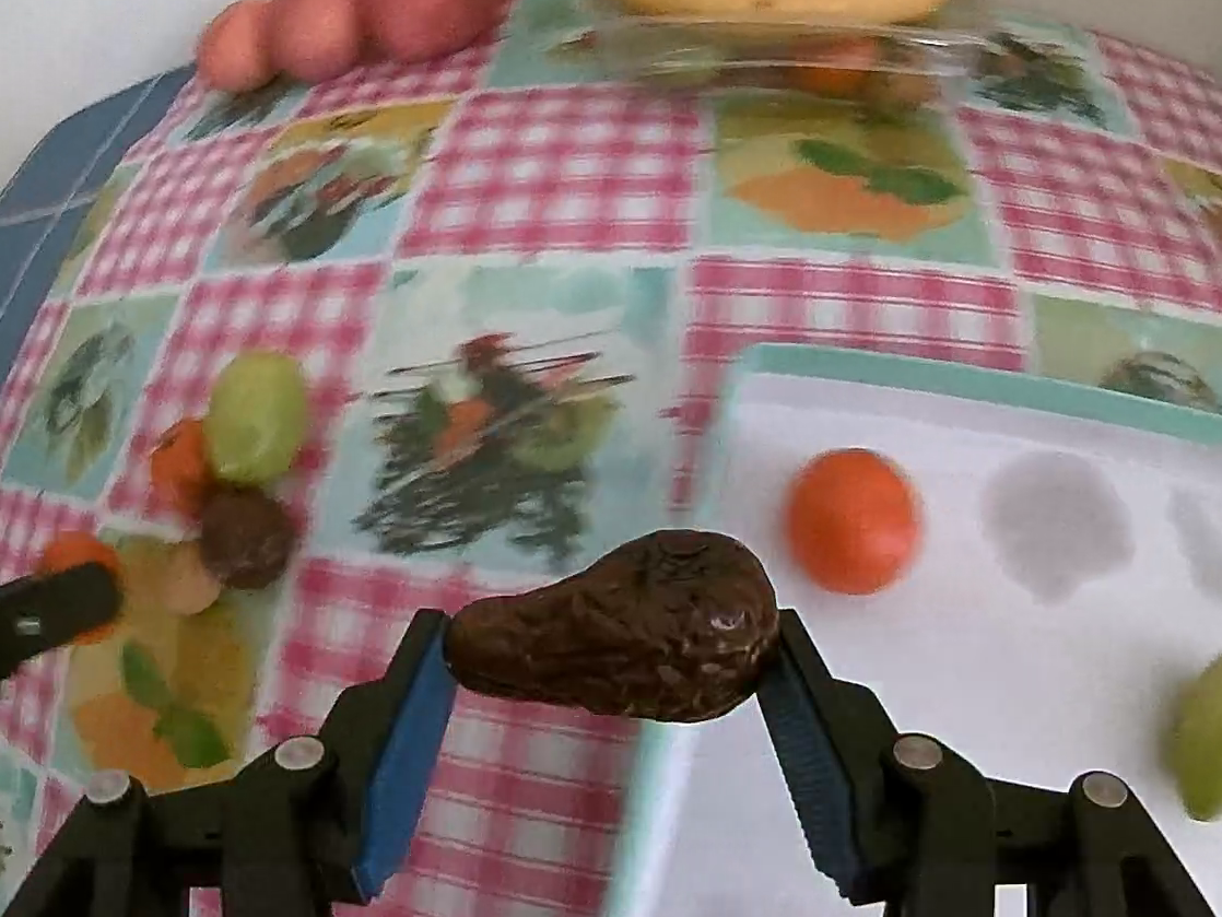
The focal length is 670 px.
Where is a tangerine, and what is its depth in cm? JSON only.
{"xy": [855, 522], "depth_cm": 15.8}
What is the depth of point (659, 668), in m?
0.093
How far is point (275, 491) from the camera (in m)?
0.228
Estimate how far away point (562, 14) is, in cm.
33.7
